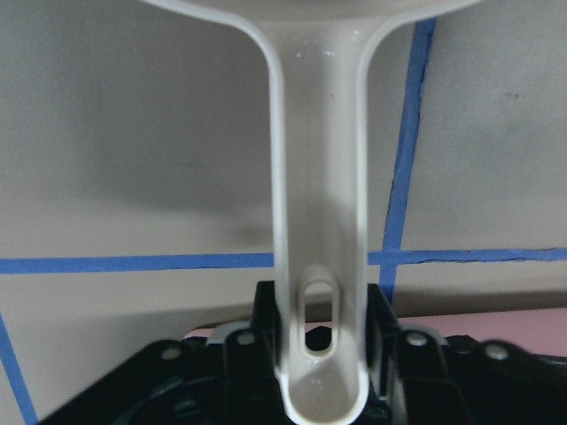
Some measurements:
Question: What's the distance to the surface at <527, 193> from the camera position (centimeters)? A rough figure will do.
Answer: About 23 centimeters.

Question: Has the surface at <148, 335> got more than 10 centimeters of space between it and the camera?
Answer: yes

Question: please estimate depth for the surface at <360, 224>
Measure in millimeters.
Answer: Roughly 147 millimeters from the viewpoint.

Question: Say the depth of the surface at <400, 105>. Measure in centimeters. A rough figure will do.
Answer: Its depth is about 20 centimeters.

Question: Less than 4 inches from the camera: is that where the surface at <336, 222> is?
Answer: no

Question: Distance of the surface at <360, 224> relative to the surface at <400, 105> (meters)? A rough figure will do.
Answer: Around 0.09 meters, point to point.

